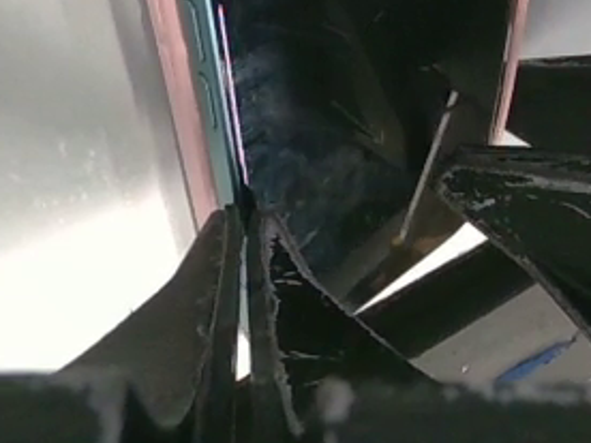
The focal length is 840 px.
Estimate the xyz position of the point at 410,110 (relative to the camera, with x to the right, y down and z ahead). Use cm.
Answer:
(2.2, -2.2, 16.5)

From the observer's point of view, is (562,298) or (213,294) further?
(562,298)

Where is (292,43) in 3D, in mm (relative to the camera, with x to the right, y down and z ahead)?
(-1, -29, 134)

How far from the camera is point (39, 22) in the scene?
0.121m

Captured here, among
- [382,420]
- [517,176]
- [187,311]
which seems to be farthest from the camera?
[517,176]

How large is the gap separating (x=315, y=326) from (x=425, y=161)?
0.092 meters

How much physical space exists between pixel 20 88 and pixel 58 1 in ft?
0.052

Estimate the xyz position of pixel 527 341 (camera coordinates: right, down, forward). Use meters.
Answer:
(0.089, 0.045, 0.333)

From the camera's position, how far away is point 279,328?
0.305 feet

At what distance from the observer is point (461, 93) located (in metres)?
0.175

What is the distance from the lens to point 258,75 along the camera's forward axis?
13.4 cm

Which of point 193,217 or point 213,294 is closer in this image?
point 213,294

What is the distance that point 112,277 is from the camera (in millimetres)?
170

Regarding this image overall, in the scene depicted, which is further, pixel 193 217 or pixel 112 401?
pixel 193 217

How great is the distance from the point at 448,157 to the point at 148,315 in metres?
0.100

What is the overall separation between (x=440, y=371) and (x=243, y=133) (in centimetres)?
18.5

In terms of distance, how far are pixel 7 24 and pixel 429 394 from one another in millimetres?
102

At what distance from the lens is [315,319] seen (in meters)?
0.096

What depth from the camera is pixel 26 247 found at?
0.150m

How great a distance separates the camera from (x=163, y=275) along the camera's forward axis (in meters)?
0.179

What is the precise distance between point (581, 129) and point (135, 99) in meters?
0.110

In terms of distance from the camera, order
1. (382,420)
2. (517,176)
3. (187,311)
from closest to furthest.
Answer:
(382,420) < (187,311) < (517,176)

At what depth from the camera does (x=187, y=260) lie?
0.119 metres
